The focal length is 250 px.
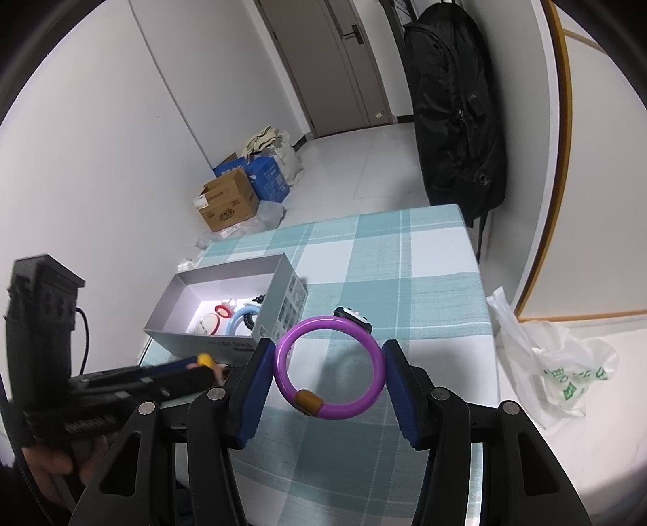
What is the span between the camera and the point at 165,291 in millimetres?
277

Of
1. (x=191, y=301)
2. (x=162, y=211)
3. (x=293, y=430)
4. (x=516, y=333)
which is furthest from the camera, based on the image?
(x=162, y=211)

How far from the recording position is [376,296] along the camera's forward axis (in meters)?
0.24

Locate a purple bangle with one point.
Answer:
(330, 368)

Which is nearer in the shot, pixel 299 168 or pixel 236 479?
pixel 236 479

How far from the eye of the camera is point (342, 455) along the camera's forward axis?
0.15 metres

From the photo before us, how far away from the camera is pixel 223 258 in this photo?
39.8cm

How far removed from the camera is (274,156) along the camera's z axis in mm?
1356

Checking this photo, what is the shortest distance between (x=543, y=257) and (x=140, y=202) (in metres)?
1.35

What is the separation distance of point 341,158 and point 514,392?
175.9 cm

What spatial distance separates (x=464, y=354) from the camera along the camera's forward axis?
6.82 inches

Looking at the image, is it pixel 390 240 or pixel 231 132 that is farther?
pixel 231 132

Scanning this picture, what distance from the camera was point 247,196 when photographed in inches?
43.98

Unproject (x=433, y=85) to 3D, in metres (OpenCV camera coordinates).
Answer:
(0.160, -0.300, 0.270)

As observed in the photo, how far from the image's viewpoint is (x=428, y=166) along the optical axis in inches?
16.70

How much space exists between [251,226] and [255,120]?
108.1cm

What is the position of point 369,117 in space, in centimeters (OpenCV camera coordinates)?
(39.1, -158.0, 202.6)

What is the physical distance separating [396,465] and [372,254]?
0.22m
